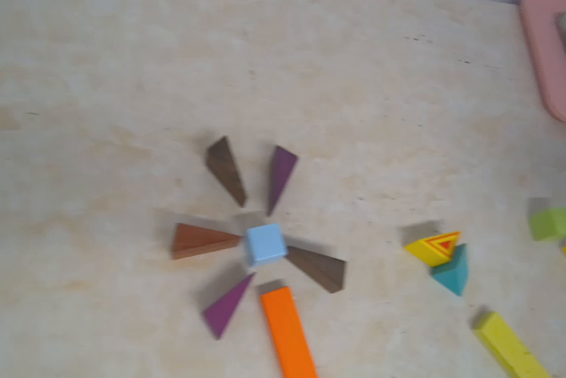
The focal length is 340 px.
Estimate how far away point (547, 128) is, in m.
0.45
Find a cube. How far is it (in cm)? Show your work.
Location: (265, 245)
Opposite edges: (246, 250), (283, 237)
Size in the image = √((283 − 246)² + (250 − 237)²) = 39 px
Physical size ≈ 3.6 cm
Distance = focal length × physical size ÷ size in the image = 340 × 3.6 ÷ 39 = 31.4 cm
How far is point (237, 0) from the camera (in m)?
0.41
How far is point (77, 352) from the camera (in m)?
0.28
